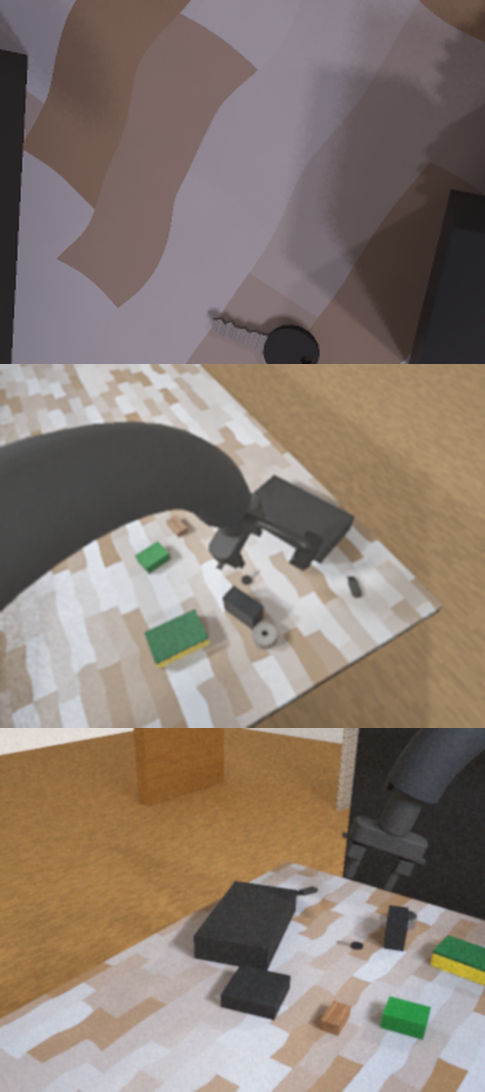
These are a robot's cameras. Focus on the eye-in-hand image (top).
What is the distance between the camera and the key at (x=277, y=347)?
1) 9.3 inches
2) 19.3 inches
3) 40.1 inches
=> 1
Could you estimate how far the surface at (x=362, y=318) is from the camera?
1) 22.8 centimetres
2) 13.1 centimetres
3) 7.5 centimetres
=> 1
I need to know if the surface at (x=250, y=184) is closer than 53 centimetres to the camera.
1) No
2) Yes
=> 2
